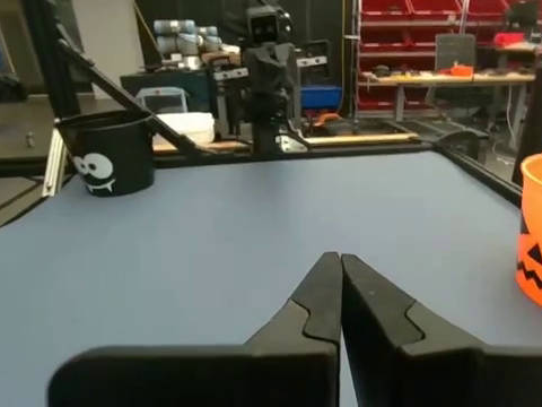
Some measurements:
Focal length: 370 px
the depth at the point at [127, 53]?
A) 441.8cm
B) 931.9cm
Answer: A)
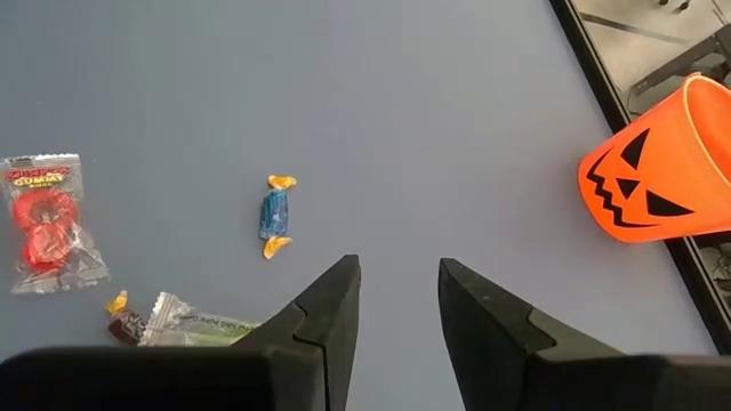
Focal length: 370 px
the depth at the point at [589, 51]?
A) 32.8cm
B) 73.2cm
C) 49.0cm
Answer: C)
